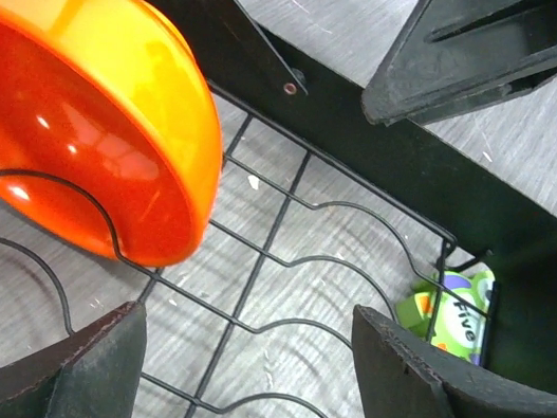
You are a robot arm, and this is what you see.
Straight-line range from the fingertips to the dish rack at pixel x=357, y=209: fourteen centimetres.
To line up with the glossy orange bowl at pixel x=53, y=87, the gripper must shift left.
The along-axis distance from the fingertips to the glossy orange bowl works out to eight centimetres.
